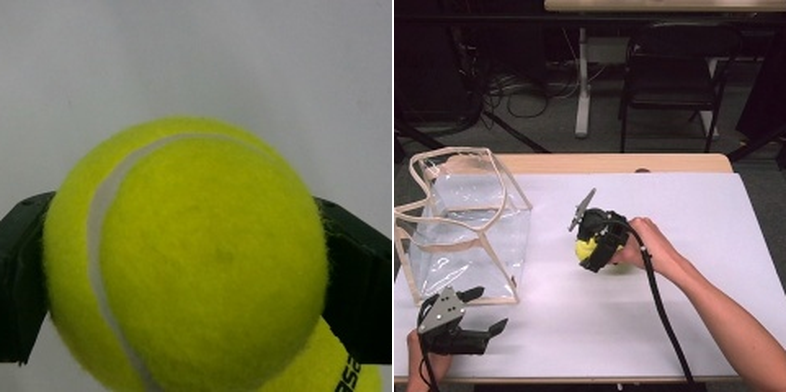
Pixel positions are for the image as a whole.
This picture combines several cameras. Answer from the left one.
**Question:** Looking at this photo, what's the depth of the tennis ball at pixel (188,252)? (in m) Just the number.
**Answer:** 0.065

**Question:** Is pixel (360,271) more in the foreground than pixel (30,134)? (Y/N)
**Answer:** Y

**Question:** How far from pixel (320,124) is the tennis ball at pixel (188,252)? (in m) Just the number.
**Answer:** 0.166

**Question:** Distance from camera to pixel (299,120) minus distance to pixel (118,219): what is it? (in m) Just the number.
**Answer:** 0.139

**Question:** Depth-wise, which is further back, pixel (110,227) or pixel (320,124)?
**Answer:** pixel (320,124)

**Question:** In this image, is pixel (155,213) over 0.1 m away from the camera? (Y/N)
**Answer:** N

